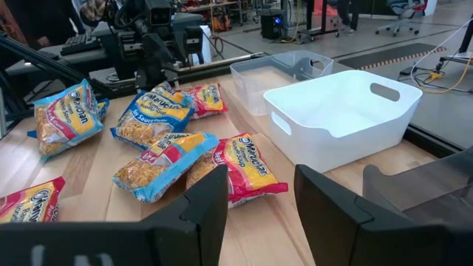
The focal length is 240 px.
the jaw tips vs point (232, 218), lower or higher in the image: higher
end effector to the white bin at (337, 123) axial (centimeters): 31.6
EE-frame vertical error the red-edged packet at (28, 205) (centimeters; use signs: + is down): +12.6
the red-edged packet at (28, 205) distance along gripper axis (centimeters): 14.1
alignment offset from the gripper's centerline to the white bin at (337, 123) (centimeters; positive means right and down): +16.7, +7.8
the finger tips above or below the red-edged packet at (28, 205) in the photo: above
